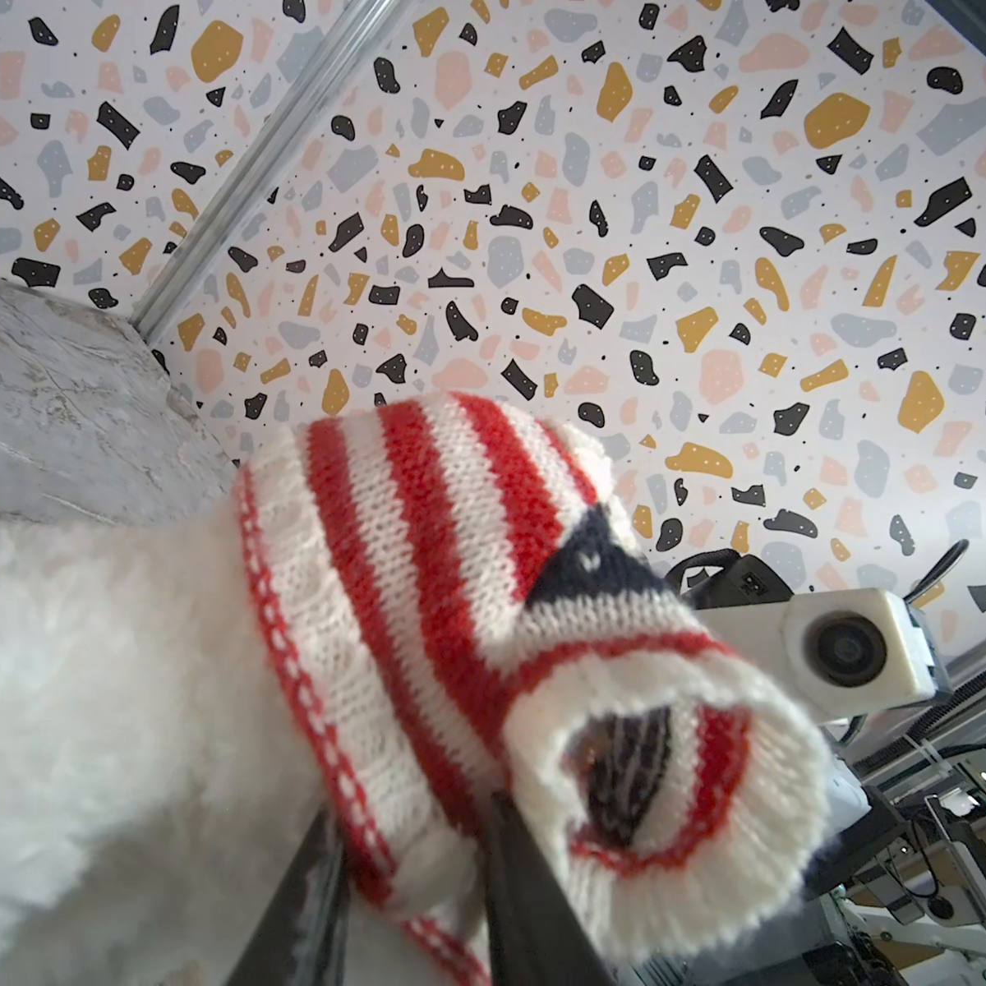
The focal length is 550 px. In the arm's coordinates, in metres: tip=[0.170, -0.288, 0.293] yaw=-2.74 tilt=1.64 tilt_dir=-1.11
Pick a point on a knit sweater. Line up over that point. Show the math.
Knit sweater: at (489, 655)
Going straight down, the gripper lands at: (411, 839)
Offset right in the image: about -0.012 m (measured in the arm's xy plane; from this camera angle, the point appears right of the landing spot)
Offset up in the image: about 0.007 m
Image right, in the arm's axes = (cos(yaw), sin(yaw)) = (cos(-2.74), sin(-2.74)) = (-0.920, -0.391)
Image up, in the arm's axes = (-sin(yaw), cos(yaw)) = (0.391, -0.920)
Move = offset right * image right + offset up * image up = -0.012 * (-0.920, -0.391) + 0.007 * (0.391, -0.920) = (0.014, -0.002) m
New position = tip + move = (0.170, -0.288) + (0.014, -0.002) = (0.184, -0.290) m
Length of the move = sqrt(0.014^2 + (-0.002)^2) = 0.014 m
Lined up to begin with (within 0.02 m)? 0.014 < 0.02, so yes
